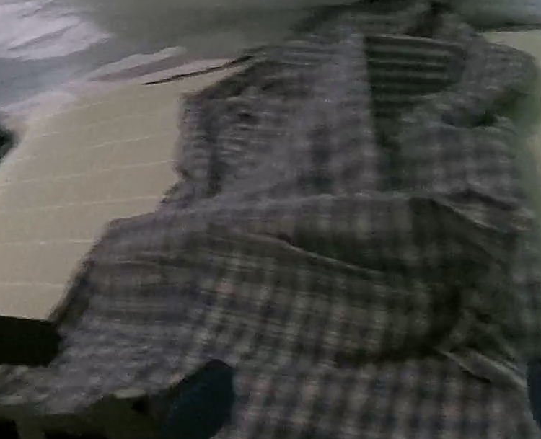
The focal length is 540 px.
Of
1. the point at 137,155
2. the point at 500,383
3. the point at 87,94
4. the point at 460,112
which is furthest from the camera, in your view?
the point at 87,94

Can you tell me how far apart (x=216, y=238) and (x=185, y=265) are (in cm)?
2.2

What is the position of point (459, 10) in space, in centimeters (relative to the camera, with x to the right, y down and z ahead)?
(15.5, -18.2, 41.6)

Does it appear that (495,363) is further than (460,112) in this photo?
No

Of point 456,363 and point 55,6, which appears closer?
point 456,363

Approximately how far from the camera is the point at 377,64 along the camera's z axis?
0.333 m

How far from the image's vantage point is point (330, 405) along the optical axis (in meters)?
0.194

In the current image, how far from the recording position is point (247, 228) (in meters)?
0.227

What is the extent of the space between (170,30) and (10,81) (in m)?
0.281

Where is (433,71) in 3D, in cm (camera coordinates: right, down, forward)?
(10.7, -10.1, 34.0)

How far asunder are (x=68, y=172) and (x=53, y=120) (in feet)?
0.538

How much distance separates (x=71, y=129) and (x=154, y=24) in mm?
152

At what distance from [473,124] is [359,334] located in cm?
15.5

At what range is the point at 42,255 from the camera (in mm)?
357

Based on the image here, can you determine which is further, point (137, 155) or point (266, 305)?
point (137, 155)

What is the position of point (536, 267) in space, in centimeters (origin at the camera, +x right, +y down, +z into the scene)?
(11.3, 2.1, 21.1)

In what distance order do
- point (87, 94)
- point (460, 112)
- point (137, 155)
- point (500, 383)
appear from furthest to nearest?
point (87, 94)
point (137, 155)
point (460, 112)
point (500, 383)

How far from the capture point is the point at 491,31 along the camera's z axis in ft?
1.320

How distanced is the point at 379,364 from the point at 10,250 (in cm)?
30.5

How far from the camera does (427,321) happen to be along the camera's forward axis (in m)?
0.196

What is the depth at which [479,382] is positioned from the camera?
182mm

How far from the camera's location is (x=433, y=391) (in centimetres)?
18.7

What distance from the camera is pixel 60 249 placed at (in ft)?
1.162
